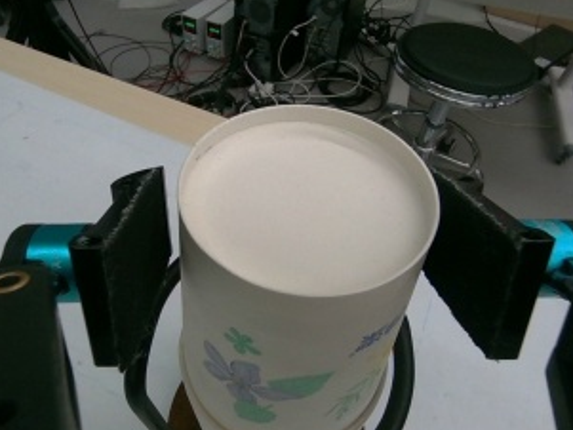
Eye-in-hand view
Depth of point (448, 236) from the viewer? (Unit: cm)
9.6
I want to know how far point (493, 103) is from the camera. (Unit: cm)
92.6
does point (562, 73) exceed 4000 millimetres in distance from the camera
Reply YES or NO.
NO
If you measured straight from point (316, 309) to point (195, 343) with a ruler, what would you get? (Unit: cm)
3.8
